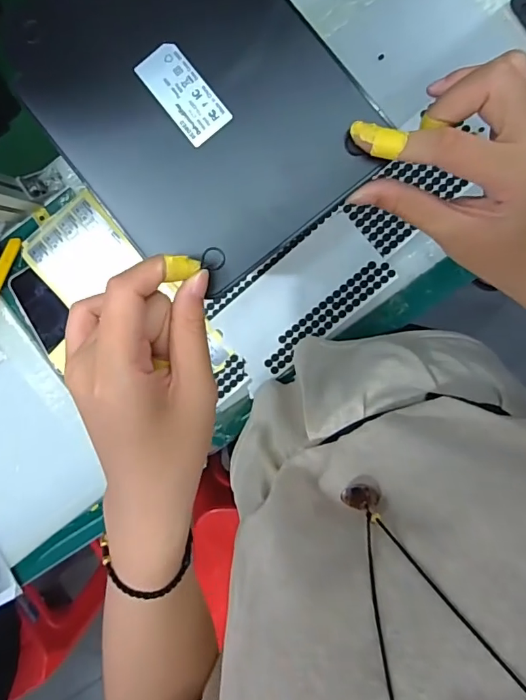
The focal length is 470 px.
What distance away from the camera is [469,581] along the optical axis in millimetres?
230

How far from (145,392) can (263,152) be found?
0.440 feet

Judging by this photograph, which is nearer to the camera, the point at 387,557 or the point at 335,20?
the point at 387,557

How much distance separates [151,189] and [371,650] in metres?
0.229

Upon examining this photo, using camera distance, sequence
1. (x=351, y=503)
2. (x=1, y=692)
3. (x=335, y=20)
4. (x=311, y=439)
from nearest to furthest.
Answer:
(x=351, y=503), (x=311, y=439), (x=335, y=20), (x=1, y=692)

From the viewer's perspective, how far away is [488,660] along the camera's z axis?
209 millimetres

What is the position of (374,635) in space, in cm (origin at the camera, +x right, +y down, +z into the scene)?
(4.4, 11.6, 23.3)

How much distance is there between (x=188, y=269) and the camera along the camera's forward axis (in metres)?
0.216

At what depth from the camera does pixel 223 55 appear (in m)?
0.223

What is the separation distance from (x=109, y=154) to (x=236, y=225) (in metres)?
0.078

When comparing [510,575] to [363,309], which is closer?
[510,575]

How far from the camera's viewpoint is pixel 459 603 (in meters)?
0.227

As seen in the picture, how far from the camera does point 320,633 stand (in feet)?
0.791

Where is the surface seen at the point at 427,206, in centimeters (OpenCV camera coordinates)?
(8.3, -7.7, 24.8)

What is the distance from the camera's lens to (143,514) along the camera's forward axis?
9.53 inches

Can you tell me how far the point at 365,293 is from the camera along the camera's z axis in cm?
59.9

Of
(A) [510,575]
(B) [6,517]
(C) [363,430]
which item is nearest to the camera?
(A) [510,575]

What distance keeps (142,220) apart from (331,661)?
0.215 meters

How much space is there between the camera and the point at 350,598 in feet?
0.823

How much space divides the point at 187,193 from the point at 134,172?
0.099 feet

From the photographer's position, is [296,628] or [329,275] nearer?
[296,628]

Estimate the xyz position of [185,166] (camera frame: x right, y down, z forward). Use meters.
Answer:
(-0.041, -0.098, 0.235)
